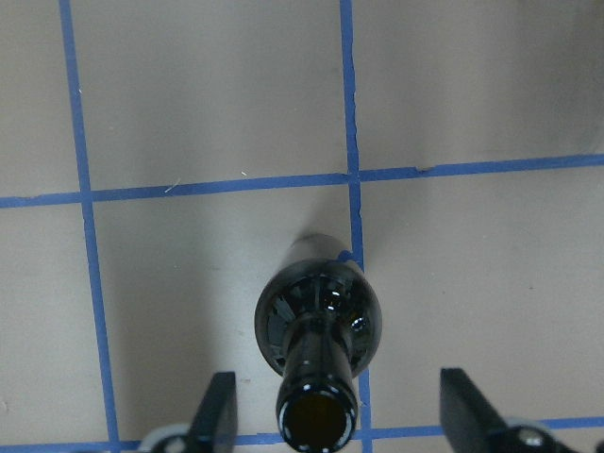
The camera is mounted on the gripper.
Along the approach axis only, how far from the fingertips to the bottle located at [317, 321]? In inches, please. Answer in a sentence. Depth-wise, along the approach, the bottle located at [317, 321] lies in front of the fingers by 2.1 inches.
